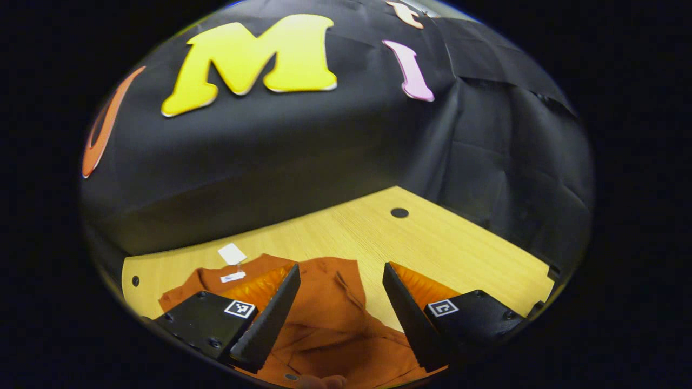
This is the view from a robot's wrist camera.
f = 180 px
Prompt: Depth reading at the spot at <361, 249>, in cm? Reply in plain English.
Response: The spot at <361, 249> appears at a camera distance of 33.7 cm.

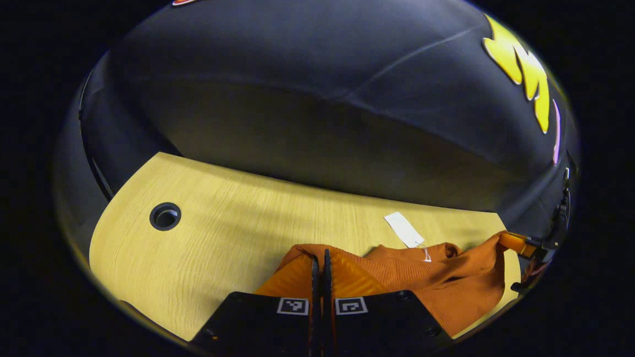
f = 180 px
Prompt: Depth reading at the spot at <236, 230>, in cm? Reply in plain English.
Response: The spot at <236, 230> appears at a camera distance of 21.2 cm.

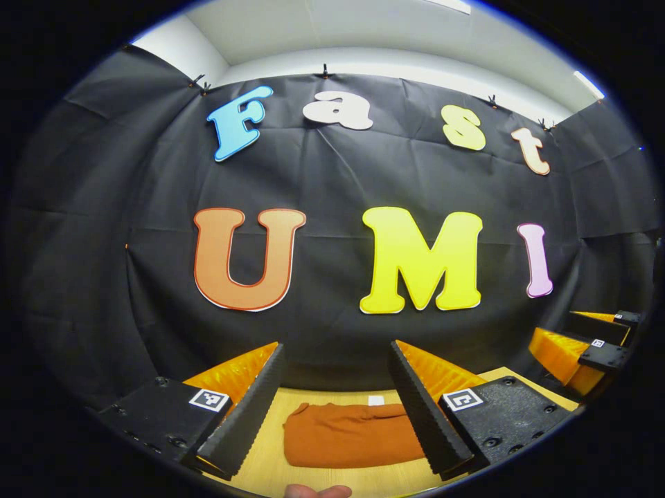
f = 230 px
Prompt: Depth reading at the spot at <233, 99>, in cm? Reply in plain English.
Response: The spot at <233, 99> appears at a camera distance of 62.7 cm.

